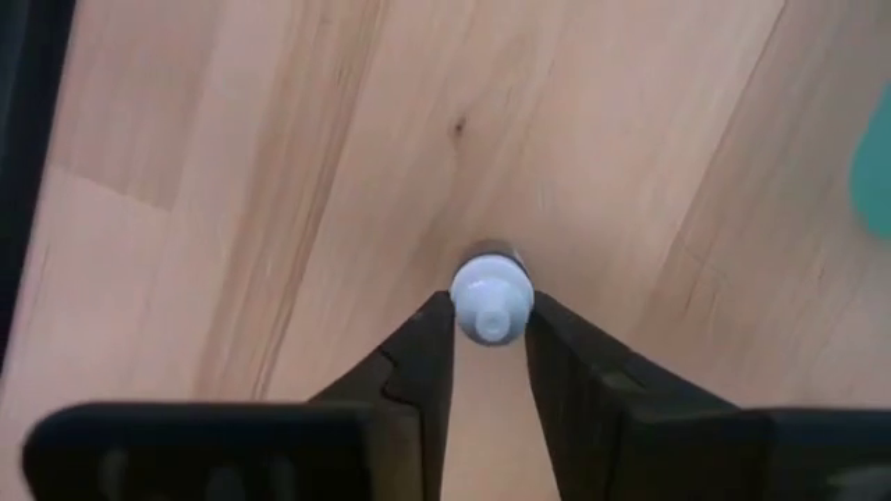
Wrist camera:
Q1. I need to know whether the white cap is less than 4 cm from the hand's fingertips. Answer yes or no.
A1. yes

